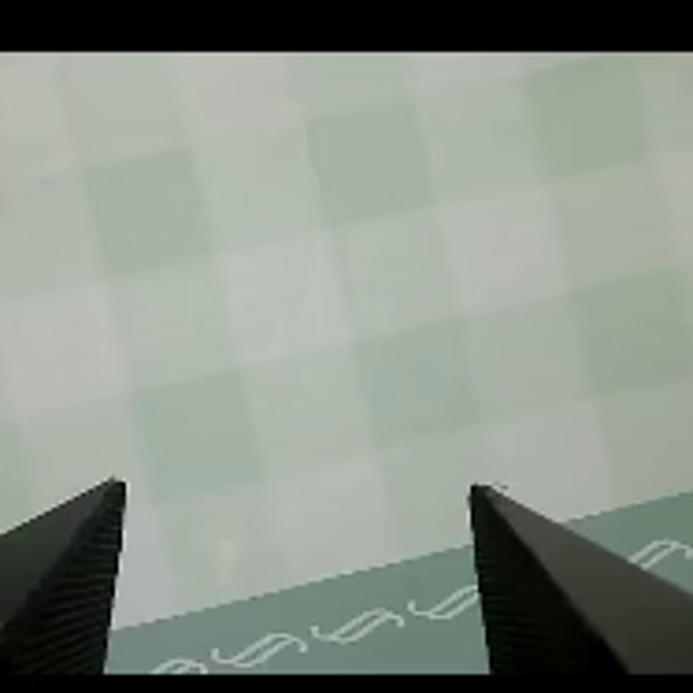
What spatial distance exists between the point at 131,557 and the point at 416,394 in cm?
11.3

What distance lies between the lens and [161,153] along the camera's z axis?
0.304 m

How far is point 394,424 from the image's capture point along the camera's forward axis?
308mm

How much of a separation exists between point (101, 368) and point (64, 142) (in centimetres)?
7.8

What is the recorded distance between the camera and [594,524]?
0.314 m

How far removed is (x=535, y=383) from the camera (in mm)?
314

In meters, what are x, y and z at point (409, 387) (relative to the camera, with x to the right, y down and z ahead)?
(0.022, 0.014, 0.309)

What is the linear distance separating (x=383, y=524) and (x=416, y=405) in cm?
4.3

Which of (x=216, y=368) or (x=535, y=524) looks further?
(x=216, y=368)

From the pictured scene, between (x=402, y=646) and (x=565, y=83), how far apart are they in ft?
0.670

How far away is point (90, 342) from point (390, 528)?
121 mm

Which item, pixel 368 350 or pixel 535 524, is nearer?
pixel 535 524

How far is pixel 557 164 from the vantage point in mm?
317

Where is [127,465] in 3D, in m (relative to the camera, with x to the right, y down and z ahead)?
(-0.074, 0.040, 0.299)

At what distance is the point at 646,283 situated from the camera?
1.044 feet

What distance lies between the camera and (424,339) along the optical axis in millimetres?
310

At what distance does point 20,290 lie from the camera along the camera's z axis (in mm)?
299

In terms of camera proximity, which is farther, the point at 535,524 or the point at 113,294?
the point at 113,294

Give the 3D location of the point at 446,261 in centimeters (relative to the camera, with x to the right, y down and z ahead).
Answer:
(3.5, -3.0, 31.2)

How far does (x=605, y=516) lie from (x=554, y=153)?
0.129m

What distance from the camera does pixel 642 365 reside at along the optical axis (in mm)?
317
